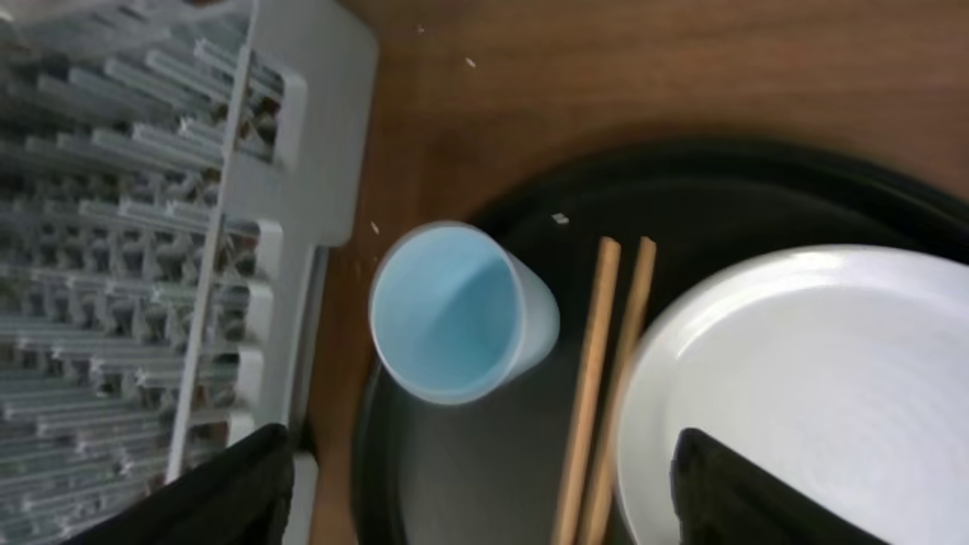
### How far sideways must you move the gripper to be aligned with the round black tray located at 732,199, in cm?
Right 12.6 centimeters

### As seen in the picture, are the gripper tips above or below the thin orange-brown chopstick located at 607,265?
Below

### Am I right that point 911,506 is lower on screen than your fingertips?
Yes

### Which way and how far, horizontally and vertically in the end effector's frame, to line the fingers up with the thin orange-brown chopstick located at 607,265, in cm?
Right 6.8 centimeters; down 3.7 centimeters

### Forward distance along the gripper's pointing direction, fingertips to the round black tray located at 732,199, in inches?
6.7 inches

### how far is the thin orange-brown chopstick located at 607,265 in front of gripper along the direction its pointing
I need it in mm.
173 millimeters

